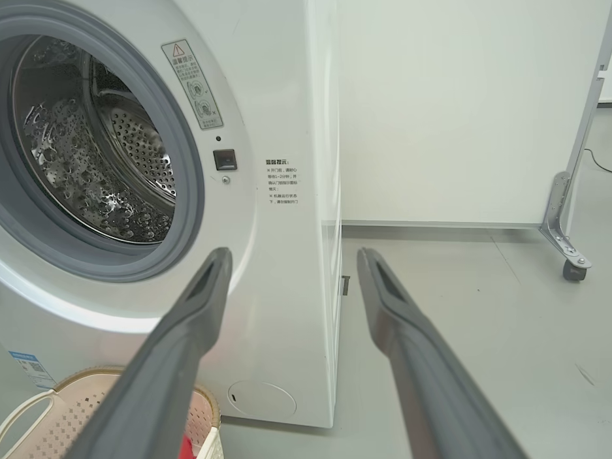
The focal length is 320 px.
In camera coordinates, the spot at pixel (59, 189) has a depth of 45.6 cm.
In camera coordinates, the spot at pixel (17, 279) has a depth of 40.6 cm.
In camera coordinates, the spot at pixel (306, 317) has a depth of 36.2 cm.
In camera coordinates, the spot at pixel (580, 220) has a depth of 101.2 cm.
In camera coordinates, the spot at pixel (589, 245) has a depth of 89.2 cm.
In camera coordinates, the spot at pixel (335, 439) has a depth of 48.4 cm.
